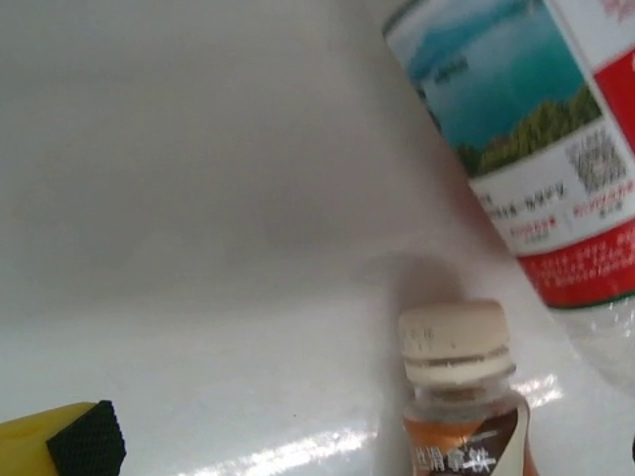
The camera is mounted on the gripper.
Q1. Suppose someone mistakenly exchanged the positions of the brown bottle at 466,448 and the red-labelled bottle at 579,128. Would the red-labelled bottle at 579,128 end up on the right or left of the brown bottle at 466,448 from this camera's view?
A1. left

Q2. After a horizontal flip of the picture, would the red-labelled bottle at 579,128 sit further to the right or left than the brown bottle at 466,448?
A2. left

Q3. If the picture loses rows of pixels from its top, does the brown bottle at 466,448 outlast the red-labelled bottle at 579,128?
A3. yes

